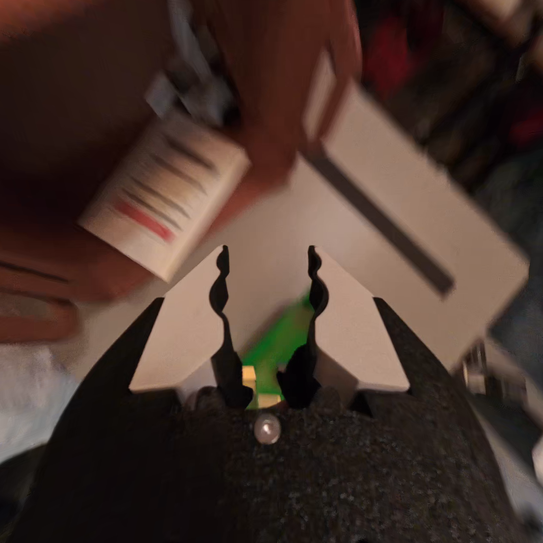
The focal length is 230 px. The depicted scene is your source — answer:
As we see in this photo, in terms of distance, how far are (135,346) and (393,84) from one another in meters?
2.21

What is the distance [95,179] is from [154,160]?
11.0cm

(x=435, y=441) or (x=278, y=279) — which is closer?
(x=435, y=441)

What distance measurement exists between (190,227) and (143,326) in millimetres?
367

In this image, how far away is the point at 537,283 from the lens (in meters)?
1.58

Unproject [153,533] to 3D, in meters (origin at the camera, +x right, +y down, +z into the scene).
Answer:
(-0.019, 0.043, 0.037)

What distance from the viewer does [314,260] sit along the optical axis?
0.394 ft

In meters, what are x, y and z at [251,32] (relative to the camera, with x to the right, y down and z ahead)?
(-0.027, -0.318, 0.303)

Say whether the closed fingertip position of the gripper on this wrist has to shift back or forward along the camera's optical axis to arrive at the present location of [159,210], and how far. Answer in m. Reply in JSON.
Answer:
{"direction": "forward", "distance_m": 0.263}

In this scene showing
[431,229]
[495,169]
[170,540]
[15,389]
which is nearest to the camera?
[170,540]

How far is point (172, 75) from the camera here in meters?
0.42

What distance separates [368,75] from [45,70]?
2024 millimetres

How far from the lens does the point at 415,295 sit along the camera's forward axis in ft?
1.43

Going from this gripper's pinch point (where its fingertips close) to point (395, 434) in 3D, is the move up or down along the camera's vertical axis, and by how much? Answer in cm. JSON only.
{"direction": "down", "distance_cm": 5.0}

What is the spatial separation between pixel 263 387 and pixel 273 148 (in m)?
0.44

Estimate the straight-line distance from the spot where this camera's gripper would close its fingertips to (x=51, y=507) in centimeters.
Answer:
13.1

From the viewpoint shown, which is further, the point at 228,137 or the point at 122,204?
the point at 228,137

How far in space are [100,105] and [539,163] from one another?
2.71m

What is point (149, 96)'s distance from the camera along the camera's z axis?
0.42 meters

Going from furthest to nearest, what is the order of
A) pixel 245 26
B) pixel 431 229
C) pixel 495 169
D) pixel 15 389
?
pixel 495 169
pixel 431 229
pixel 15 389
pixel 245 26

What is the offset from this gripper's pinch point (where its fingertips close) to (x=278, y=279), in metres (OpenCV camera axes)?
(0.014, 0.031, 0.270)

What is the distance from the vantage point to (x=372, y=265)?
43.8 cm

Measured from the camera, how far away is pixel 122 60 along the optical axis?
0.36 meters

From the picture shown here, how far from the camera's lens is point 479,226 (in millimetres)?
463

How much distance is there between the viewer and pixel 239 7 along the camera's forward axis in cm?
29.2

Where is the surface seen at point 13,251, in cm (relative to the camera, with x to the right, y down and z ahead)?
(-28.5, -2.2, 25.2)

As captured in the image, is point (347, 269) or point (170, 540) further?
point (347, 269)
